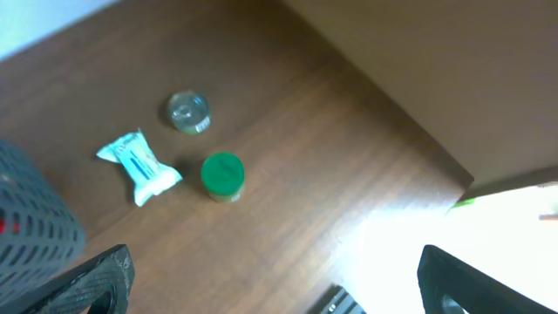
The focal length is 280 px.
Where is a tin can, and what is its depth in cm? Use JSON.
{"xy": [188, 109], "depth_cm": 51.8}
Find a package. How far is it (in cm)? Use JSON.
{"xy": [155, 177], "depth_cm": 46.8}
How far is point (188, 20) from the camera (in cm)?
62.1
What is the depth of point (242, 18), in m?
0.639
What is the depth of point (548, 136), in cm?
41.9
